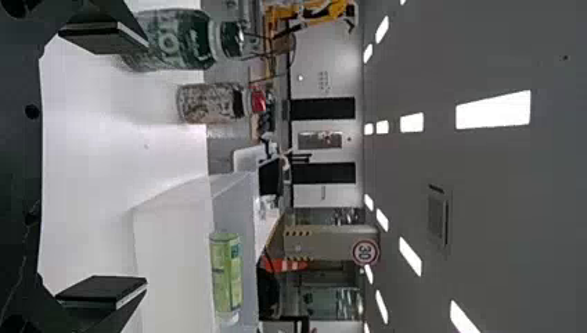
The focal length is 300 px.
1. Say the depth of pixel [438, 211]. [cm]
About 420.8cm
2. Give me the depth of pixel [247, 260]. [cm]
About 62.3cm
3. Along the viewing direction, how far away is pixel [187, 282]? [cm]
About 35.5cm
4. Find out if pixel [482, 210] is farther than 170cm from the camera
Yep
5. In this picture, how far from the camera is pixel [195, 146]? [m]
About 0.536m
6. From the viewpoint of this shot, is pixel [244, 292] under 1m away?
Yep
